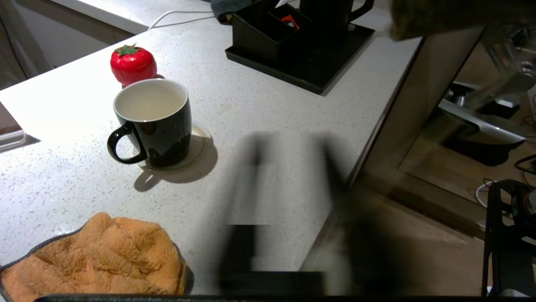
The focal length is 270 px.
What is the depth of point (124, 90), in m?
0.36
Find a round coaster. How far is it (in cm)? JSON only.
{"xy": [197, 144], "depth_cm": 43.5}
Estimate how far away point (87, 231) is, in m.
0.30
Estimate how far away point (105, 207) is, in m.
0.35
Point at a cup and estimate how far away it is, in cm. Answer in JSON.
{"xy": [153, 122], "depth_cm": 32.9}
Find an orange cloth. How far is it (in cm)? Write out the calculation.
Location: (96, 260)
Edge pixels: (21, 259), (179, 251)
Size in pixels = sqrt((179 - 21)^2 + (259 - 251)^2) = 158 px
True size ≈ 16.7 cm
Distance = focal length * true size / size in pixels = 270 * 16.7 / 158 = 28.5 cm
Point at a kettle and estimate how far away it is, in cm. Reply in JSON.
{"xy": [331, 17], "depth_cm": 65.6}
